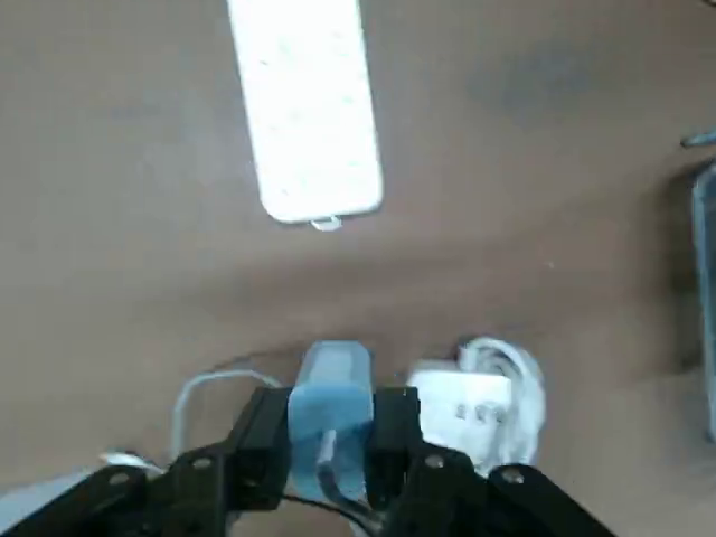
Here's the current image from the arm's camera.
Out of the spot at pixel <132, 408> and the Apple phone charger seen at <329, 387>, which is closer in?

Apple phone charger seen at <329, 387>

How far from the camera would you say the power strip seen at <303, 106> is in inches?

11.1

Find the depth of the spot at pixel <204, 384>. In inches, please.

12.5

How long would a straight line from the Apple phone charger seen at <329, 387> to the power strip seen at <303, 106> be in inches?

8.4

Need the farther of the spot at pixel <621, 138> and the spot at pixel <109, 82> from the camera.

spot at pixel <621, 138>

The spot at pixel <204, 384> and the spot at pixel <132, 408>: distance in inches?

2.1

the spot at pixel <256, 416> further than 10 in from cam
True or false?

false

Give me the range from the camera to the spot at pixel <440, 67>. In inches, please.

12.3

